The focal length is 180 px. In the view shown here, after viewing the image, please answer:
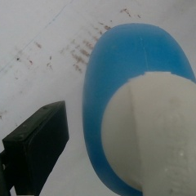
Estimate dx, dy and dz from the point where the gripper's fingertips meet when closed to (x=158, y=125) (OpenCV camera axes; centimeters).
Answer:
(-1.1, -0.2, -7.3)

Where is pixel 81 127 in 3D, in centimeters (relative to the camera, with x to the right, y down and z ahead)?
(-2.1, 3.9, 23.6)

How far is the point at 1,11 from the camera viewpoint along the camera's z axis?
248 millimetres

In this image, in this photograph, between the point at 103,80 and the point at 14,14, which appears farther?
the point at 14,14

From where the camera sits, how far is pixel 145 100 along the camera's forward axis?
4.2 centimetres

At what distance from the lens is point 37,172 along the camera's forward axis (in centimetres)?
7.2

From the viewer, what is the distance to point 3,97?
0.24 metres

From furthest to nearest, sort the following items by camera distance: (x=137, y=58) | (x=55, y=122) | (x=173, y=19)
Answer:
(x=173, y=19), (x=55, y=122), (x=137, y=58)

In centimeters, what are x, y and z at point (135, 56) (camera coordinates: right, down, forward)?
(1.4, -1.5, 6.3)

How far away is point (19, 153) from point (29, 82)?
190mm

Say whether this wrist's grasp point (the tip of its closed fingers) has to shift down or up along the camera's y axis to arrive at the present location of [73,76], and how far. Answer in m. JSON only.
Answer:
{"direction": "up", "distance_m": 0.036}

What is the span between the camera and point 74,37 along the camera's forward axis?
0.24 m

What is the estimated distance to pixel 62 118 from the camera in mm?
100

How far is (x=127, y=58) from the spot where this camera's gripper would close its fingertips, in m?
0.05

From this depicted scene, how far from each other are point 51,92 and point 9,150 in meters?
0.18

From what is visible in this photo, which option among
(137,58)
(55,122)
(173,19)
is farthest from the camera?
(173,19)

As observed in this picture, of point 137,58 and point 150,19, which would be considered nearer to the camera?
point 137,58

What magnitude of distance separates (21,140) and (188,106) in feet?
0.18

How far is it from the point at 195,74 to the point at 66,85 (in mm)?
173

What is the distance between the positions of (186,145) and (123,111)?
1.7 cm

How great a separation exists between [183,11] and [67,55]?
168mm

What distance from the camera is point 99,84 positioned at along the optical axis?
67 mm

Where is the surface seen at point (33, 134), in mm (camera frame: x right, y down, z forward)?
(-24, 14, 72)

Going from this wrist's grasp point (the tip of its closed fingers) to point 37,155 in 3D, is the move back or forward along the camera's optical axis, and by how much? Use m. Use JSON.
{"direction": "back", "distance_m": 0.038}

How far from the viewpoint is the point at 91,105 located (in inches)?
2.71

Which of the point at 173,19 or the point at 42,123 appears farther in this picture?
the point at 173,19

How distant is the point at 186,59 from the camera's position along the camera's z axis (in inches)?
8.78
